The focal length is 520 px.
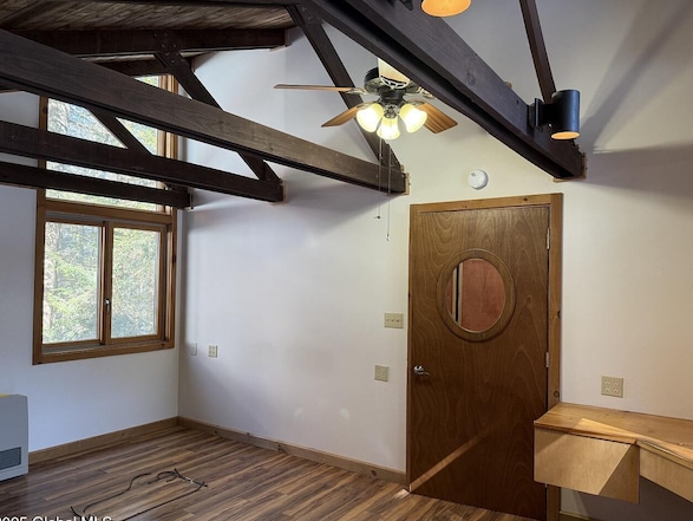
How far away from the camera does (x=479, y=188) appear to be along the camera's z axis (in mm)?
3586

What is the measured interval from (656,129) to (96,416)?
16.0ft

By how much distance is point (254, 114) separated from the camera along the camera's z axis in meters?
4.82

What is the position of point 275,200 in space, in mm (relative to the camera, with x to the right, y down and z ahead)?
(-617, -525, 4576)

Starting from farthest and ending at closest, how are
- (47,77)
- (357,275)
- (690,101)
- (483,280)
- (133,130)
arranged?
(133,130) → (357,275) → (483,280) → (690,101) → (47,77)

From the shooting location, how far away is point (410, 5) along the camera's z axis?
4.96 feet

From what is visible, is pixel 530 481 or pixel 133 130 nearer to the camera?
pixel 530 481

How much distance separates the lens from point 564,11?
10.9 ft

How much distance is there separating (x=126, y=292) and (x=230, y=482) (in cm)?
216

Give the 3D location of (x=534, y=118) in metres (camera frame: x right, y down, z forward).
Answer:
(0.88, -0.67, 2.44)

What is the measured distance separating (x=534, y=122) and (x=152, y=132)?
405cm

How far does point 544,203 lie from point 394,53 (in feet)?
6.68

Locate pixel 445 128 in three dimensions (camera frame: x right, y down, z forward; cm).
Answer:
(56, -74, 291)

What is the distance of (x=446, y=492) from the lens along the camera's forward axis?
3.62 meters

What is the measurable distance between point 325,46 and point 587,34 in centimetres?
167

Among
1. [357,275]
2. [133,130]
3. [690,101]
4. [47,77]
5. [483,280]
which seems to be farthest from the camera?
[133,130]

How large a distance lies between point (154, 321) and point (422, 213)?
3047mm

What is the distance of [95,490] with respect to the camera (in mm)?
3714

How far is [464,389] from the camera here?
3570 mm

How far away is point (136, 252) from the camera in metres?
5.10

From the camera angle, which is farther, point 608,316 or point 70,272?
point 70,272

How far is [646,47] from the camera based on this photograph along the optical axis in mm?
3045

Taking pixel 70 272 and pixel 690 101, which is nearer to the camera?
pixel 690 101
